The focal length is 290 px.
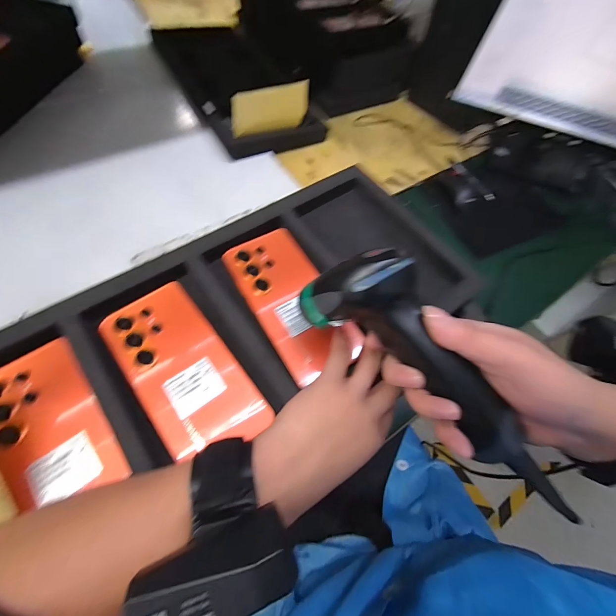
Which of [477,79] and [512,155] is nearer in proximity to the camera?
[477,79]

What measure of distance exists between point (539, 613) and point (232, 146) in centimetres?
68.5

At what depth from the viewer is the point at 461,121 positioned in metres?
0.70

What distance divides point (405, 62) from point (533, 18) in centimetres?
29.5

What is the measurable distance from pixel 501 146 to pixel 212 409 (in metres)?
0.81

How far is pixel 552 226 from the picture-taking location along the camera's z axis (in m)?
0.57

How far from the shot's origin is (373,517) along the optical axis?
438 mm

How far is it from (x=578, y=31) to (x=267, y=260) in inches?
24.93

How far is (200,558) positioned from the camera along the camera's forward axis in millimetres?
132

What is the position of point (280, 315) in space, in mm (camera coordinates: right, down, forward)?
(-27, 7, 289)

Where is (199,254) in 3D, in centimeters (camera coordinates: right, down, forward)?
(-10.9, -5.4, 29.6)

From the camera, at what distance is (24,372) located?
237mm

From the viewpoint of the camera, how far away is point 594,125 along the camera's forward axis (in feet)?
1.89

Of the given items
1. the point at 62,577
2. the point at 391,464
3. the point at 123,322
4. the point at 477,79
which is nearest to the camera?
the point at 62,577

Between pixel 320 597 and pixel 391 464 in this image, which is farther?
pixel 391 464

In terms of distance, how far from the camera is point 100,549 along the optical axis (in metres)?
0.16

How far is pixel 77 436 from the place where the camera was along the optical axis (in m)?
0.23

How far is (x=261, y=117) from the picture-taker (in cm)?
51.3

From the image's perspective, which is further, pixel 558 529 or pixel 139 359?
pixel 558 529

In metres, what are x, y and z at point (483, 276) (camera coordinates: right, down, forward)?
(0.314, -0.056, 0.527)

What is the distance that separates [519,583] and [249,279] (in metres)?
0.32

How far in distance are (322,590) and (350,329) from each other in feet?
0.88

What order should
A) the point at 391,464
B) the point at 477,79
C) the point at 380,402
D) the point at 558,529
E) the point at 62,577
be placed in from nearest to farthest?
the point at 62,577 → the point at 380,402 → the point at 391,464 → the point at 477,79 → the point at 558,529
